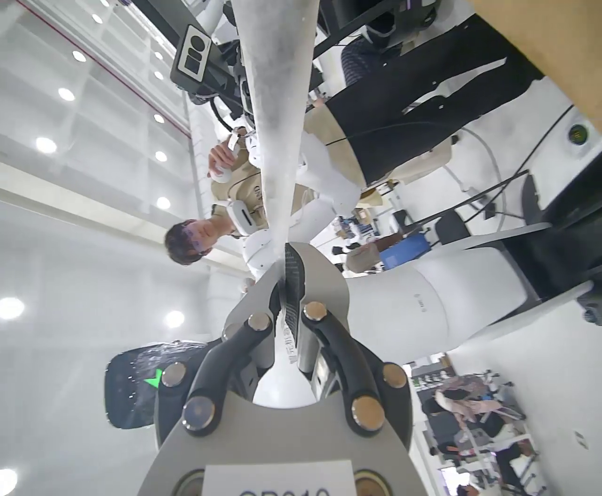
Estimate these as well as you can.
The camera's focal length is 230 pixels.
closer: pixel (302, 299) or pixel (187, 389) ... Pixel (187, 389).
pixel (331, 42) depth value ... 629 millimetres.
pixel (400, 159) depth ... 793 millimetres.
